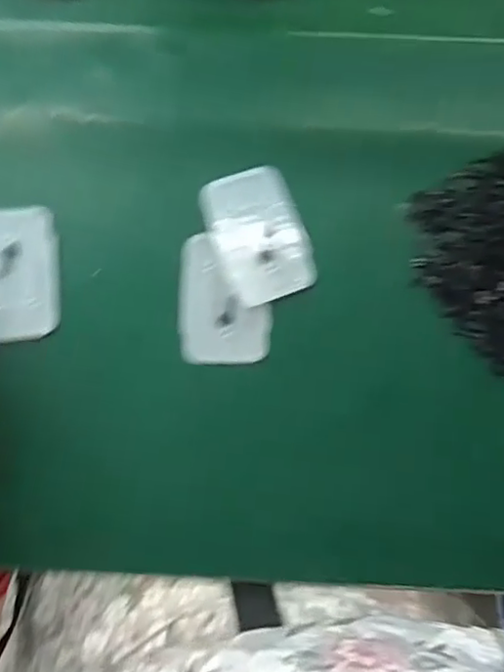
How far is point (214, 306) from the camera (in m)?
0.327
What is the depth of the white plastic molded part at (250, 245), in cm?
33.1
